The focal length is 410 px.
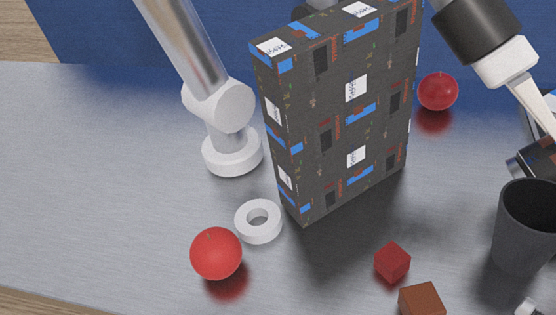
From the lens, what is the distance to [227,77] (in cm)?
58.1

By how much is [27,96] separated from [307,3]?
0.690 m

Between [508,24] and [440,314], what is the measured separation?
0.324m

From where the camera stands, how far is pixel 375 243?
1.778 feet

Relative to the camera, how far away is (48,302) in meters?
0.571

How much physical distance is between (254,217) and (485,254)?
1.013ft

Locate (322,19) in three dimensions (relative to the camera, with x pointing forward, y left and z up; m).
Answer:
(0.439, -0.048, 0.148)

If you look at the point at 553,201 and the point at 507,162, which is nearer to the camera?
the point at 553,201

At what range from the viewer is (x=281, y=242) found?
0.562 metres

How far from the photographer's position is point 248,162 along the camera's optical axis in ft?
2.138

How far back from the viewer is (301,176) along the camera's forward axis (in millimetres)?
505

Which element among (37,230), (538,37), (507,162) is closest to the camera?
(507,162)

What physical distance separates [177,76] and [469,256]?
68.5 centimetres

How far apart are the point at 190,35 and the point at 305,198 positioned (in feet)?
0.821

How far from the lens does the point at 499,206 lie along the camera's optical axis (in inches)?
17.58

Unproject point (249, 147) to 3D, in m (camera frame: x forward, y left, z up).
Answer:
(0.657, 0.046, 0.015)

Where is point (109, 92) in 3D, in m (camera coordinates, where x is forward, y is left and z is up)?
(0.903, 0.372, 0.144)

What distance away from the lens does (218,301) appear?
0.513m

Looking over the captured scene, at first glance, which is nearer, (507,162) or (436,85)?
(507,162)

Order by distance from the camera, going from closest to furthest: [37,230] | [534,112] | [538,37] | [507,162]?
[534,112] < [507,162] < [37,230] < [538,37]

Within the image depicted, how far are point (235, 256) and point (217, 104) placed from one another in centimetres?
20.5

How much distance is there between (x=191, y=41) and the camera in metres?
0.503
